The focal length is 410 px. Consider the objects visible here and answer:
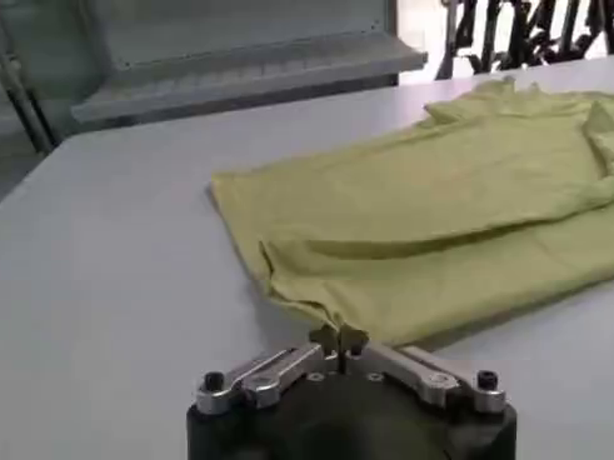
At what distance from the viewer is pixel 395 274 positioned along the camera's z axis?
0.284m

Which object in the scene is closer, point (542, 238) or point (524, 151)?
point (542, 238)

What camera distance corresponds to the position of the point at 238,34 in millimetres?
1291

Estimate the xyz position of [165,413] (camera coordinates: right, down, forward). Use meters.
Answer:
(-0.076, 0.099, 0.222)

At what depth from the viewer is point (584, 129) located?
1.461 ft

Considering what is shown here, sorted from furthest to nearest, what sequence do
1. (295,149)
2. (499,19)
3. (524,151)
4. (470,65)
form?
(470,65) > (499,19) > (295,149) > (524,151)

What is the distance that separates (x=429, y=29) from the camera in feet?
4.514

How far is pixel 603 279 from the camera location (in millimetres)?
263

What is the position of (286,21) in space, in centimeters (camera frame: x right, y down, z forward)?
(-6.2, -64.6, 128.8)

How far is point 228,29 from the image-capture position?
128.2 centimetres

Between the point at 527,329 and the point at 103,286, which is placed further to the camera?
the point at 103,286

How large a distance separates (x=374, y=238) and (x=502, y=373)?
0.135 metres

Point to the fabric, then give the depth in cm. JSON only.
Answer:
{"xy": [462, 201], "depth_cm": 35.4}

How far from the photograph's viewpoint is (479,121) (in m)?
0.493

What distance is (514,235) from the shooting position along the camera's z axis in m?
0.307

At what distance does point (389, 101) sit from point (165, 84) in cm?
74.5

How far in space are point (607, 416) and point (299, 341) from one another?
0.160 metres

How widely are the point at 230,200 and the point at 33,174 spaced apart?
1.021 ft
